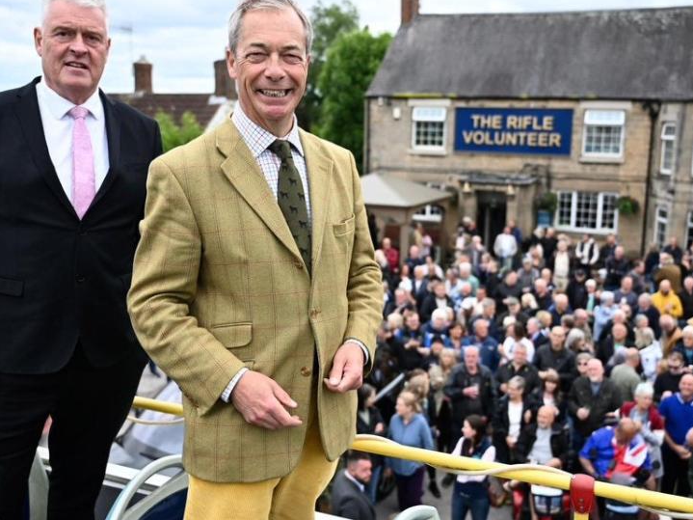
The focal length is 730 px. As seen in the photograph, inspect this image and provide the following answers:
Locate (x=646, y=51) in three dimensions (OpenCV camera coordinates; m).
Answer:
(9.03, -6.27, 21.52)

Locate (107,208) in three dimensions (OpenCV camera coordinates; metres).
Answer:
(-0.77, -0.17, 2.37)

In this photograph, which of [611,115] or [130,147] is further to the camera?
[611,115]

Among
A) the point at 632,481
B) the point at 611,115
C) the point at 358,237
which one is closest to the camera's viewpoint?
the point at 358,237

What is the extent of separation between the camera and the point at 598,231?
21.9 metres

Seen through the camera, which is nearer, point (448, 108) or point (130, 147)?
point (130, 147)

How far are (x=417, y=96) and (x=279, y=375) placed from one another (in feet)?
72.8

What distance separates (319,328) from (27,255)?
39.0 inches

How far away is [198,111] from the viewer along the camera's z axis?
4173 centimetres

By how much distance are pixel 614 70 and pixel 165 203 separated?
22.2 meters

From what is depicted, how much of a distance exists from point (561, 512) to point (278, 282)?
555cm

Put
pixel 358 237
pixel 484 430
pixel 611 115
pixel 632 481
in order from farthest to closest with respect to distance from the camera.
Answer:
pixel 611 115 → pixel 484 430 → pixel 632 481 → pixel 358 237

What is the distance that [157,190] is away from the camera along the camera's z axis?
1.87 m

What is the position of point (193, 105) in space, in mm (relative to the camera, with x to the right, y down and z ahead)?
(-8870, -8936, 42201)

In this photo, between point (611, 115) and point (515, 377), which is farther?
point (611, 115)

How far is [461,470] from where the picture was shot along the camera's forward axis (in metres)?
2.46

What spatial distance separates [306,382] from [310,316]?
18 centimetres

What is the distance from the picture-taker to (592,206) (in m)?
22.0

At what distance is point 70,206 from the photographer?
7.57ft

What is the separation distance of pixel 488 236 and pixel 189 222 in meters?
21.8

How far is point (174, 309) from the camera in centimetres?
186

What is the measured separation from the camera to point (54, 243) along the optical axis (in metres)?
2.31

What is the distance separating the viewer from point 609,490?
2.25 m
